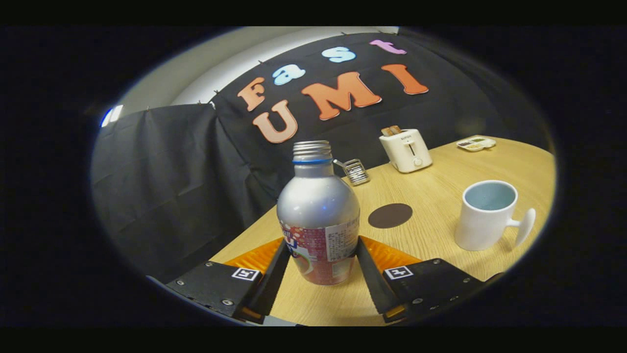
(1) Is the spot at x=336, y=255 set back farther from the camera than the spot at x=356, y=66? Answer yes or no.
Solution: no
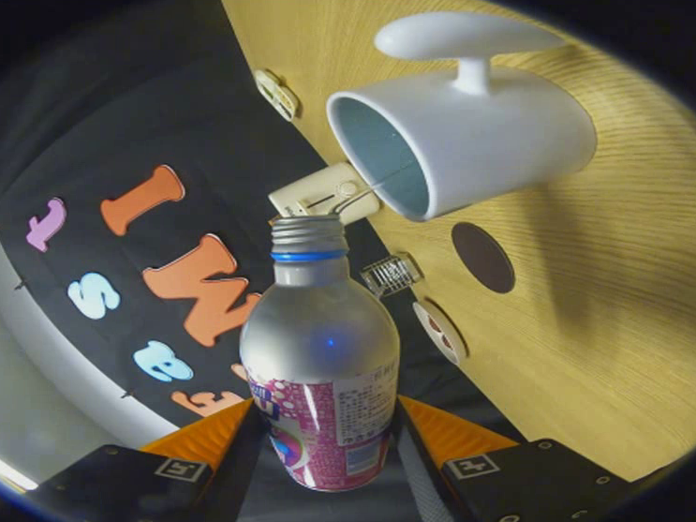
(2) Is the spot at x=248, y=242 set back farther from the camera than the spot at x=360, y=350? Answer yes or no.
Solution: yes
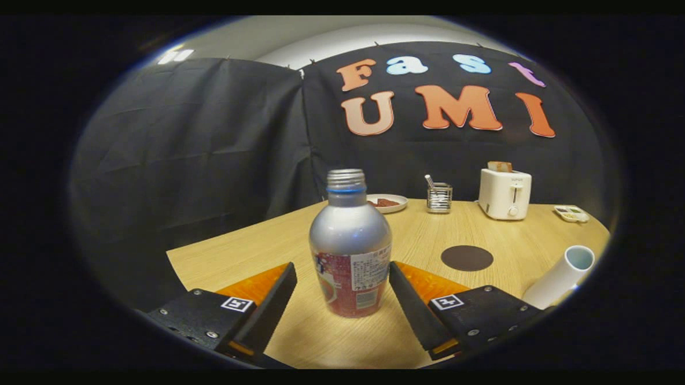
(3) Is the spot at x=216, y=82 set back farther from the camera than the spot at x=377, y=224? Answer yes or no.
Solution: yes
